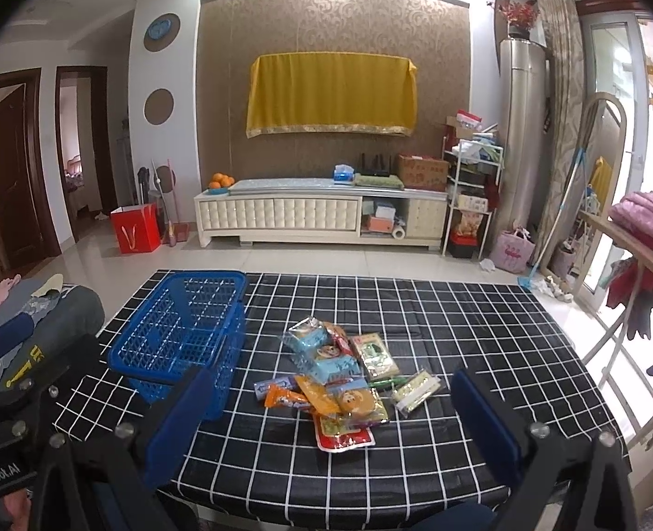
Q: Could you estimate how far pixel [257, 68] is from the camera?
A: Its depth is about 154.9 centimeters.
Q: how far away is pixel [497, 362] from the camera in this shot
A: Looks like 45.1 centimeters.
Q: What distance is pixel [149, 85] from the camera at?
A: Looks like 159.4 centimeters.
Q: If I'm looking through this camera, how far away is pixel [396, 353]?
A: Looks like 48.8 centimeters.
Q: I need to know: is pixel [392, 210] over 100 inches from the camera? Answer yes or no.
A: no
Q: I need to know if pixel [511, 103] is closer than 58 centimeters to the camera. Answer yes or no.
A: no
